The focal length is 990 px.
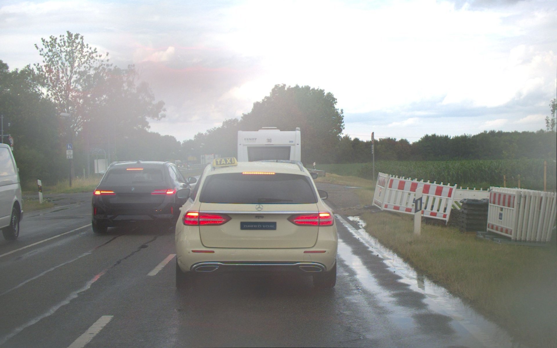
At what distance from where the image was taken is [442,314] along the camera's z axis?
9.73 metres

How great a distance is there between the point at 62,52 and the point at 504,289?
70706 mm

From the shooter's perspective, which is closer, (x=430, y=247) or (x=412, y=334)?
(x=412, y=334)

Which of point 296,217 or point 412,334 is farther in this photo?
point 296,217

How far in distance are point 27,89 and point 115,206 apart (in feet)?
205

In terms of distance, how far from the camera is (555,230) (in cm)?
2020

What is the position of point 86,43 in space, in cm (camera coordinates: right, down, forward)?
(-1465, -973, 7662)

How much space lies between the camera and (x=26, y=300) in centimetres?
1066

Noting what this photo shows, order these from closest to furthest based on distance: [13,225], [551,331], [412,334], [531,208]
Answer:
[551,331] → [412,334] → [13,225] → [531,208]

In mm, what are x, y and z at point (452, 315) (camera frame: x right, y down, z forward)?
(1743, 1431, 9845)

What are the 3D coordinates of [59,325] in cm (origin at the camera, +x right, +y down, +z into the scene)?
(-200, 141, 914)

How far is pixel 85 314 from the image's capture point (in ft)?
31.8

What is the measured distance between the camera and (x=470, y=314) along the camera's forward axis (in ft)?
32.1

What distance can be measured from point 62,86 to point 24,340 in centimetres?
6915

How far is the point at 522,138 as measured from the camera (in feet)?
131

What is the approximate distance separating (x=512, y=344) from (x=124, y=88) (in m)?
71.6

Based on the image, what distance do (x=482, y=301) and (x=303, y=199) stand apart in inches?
83.4

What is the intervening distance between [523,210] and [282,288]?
1038cm

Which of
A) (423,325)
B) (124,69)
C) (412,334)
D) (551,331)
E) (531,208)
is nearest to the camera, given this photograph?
(551,331)

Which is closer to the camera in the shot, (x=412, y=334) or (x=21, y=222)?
(x=412, y=334)

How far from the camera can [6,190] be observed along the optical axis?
18477 millimetres

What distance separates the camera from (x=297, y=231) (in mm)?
10448

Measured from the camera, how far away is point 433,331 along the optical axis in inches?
349
